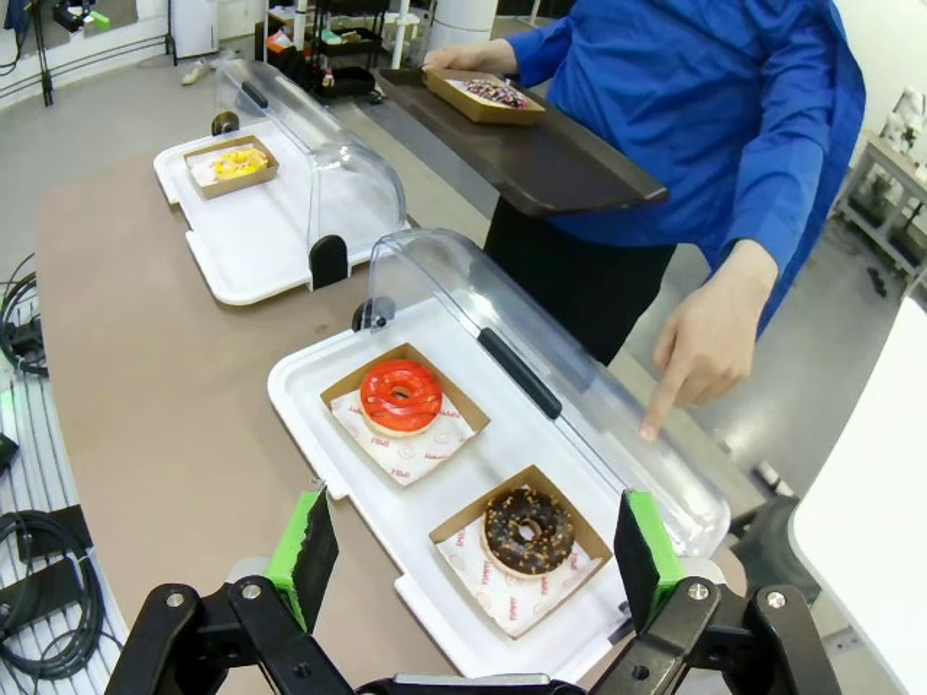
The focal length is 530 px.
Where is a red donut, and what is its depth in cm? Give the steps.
Location: (400, 397)
Opposite edges: (359, 396), (442, 396)
Size in pixels = 442 - 359 = 83 px
Physical size ≈ 9.0 cm
Depth = focal length * physical size / size in pixels = 530 * 9.0 / 83 = 57.5 cm
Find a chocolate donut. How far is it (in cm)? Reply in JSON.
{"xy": [526, 529], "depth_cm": 49.7}
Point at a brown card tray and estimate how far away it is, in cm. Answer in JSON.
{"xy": [446, 543], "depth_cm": 49.4}
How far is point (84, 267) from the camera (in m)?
0.637
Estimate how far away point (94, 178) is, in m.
0.768
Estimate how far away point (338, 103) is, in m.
2.892
